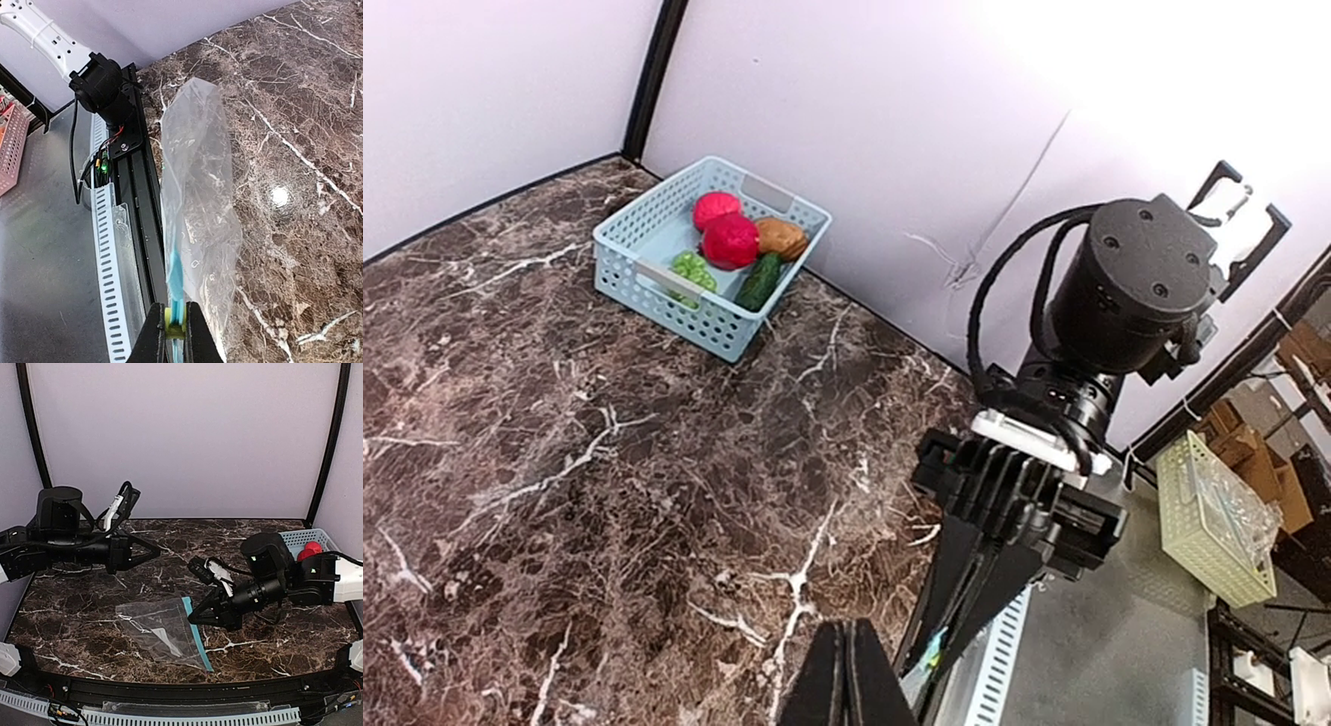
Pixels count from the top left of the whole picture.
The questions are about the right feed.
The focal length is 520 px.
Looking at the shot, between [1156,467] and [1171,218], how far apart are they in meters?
0.719

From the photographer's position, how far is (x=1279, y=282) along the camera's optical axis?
527mm

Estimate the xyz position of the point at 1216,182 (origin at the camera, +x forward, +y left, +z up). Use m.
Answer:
(0.356, -0.342, 0.163)

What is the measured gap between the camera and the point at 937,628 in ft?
0.664

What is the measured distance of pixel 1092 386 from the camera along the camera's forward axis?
227 mm

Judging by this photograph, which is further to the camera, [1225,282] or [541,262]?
[541,262]

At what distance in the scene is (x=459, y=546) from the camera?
315 millimetres

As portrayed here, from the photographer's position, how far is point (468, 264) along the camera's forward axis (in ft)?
1.619

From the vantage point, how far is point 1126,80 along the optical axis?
508 millimetres

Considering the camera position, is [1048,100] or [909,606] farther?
[1048,100]

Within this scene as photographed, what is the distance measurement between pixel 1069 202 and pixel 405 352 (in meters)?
0.799

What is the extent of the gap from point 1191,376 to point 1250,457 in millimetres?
2754

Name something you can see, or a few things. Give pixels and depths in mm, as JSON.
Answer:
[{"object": "light-blue basket", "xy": [658, 295], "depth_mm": 532}]

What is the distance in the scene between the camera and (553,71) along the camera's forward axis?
0.560 meters

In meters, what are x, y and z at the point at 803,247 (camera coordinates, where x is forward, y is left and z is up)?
(0.711, 0.044, 0.165)

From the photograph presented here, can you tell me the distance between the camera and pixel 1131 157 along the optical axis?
555 millimetres

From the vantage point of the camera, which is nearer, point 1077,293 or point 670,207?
point 1077,293

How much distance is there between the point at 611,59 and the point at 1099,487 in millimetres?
981
